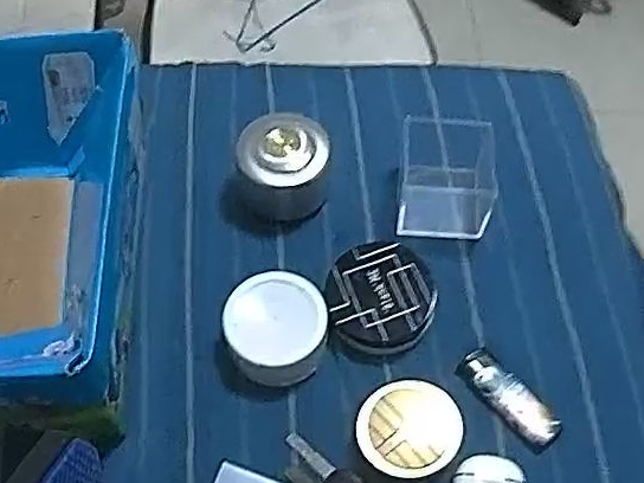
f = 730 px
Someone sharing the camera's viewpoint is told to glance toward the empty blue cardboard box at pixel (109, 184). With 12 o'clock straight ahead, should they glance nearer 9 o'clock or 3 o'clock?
9 o'clock
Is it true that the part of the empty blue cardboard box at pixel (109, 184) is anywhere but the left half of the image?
no
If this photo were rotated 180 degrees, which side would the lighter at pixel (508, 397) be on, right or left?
left
